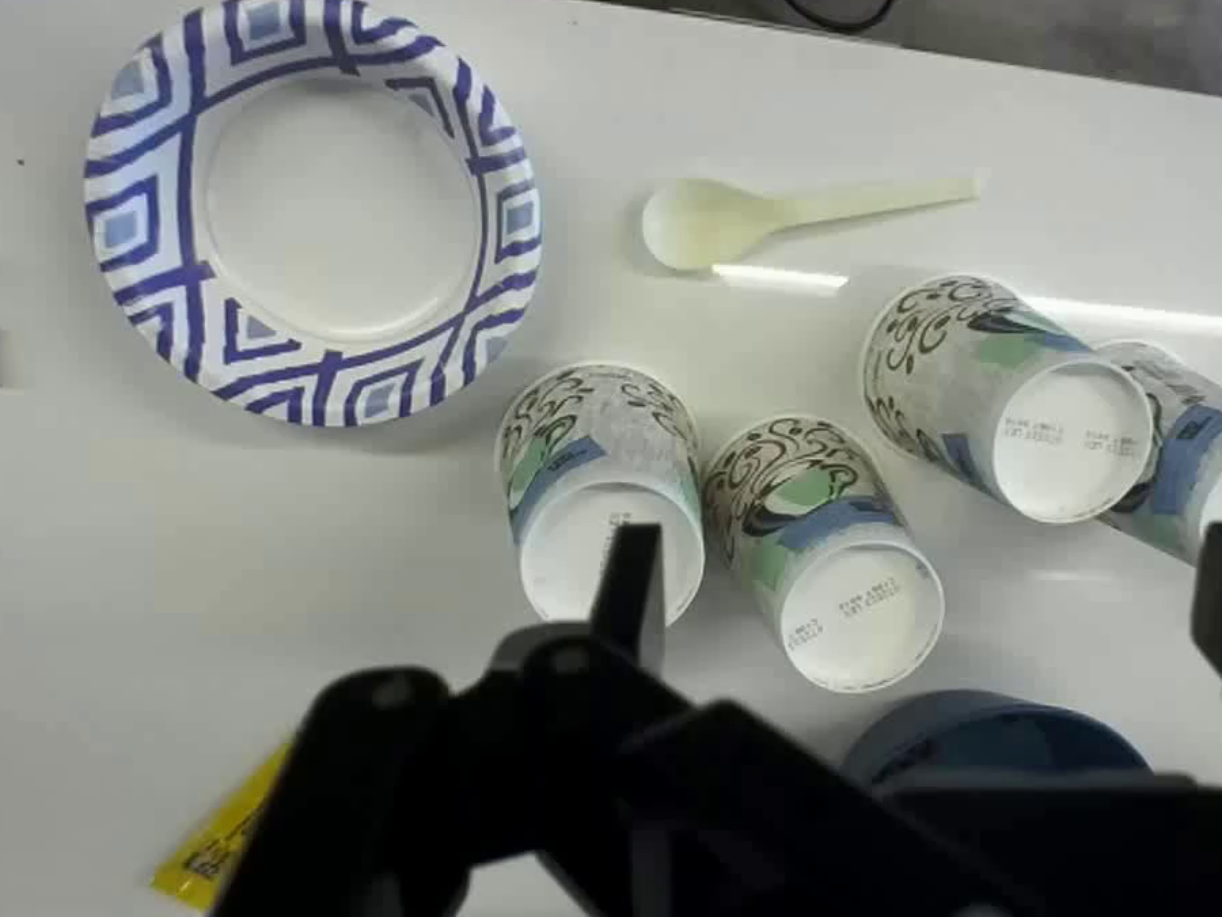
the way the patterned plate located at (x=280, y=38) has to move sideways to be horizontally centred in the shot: right.
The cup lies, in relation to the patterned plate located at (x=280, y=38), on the right side of it in the image.
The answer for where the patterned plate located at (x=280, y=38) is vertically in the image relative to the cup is up.
